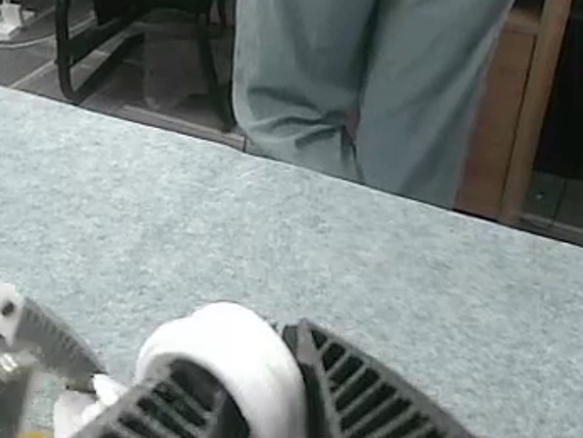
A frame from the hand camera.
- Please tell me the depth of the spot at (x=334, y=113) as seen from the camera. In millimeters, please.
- about 1042 millimeters
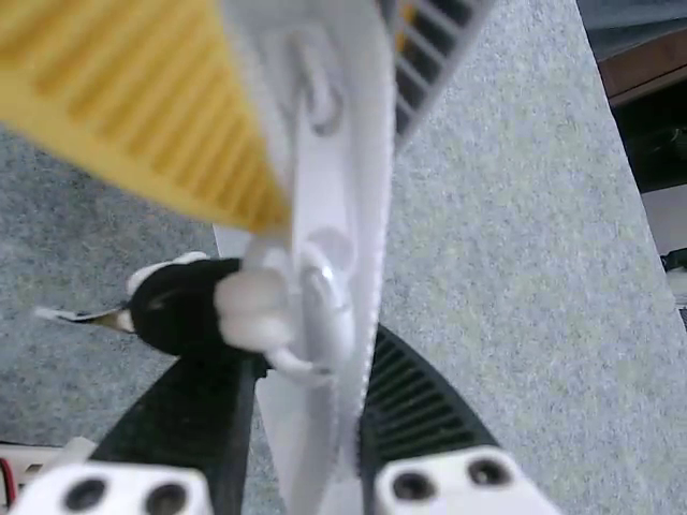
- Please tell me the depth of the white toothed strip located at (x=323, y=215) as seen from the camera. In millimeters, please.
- about 78 millimeters
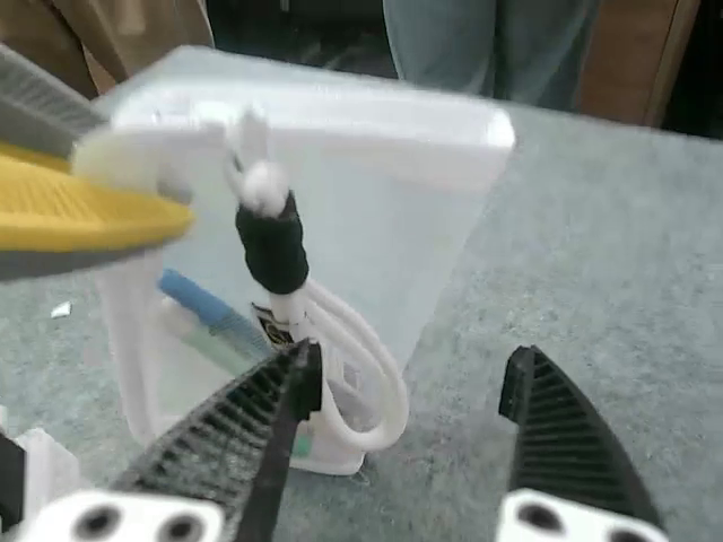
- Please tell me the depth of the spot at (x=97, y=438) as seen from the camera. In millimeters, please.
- about 323 millimeters
